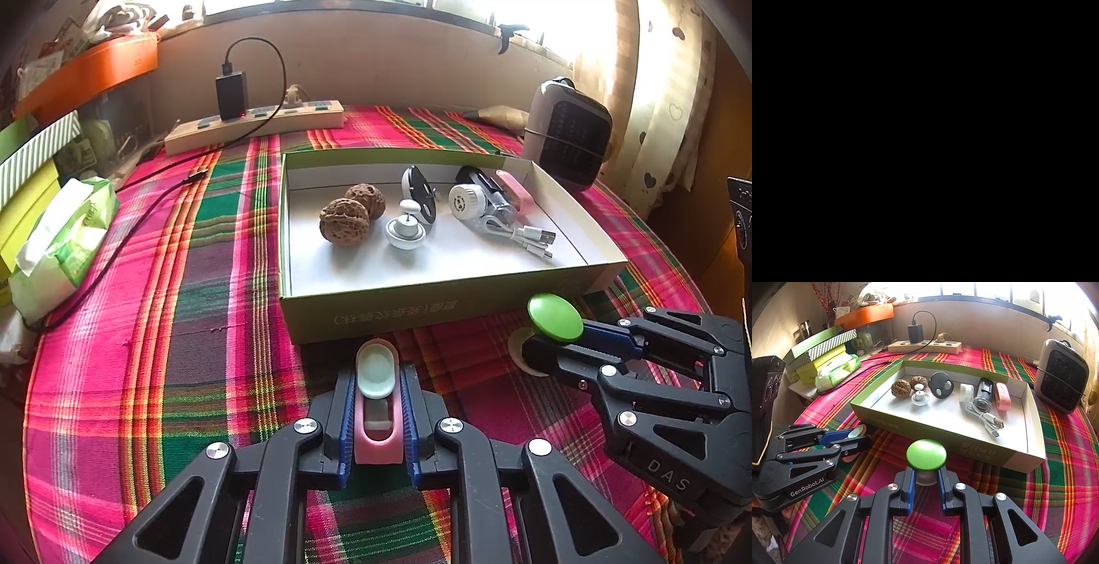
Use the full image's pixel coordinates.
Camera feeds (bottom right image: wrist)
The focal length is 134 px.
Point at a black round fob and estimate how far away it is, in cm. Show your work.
Location: (940, 385)
Endpoints: (933, 374), (949, 396)
Apparent span = sqrt((949 - 933)^2 + (396 - 374)^2) = 27 px
Actual span ≈ 4.0 cm
Depth = focal length * actual span / apparent span = 134 * 4.0 / 27 = 19.9 cm
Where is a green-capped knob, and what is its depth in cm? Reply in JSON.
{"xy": [926, 454], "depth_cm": 10.6}
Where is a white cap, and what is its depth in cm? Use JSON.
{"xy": [965, 393], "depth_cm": 17.1}
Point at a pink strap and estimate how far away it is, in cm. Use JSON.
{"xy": [1002, 396], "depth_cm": 16.1}
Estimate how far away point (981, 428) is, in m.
0.157
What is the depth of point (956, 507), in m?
0.065
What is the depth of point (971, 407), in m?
0.171
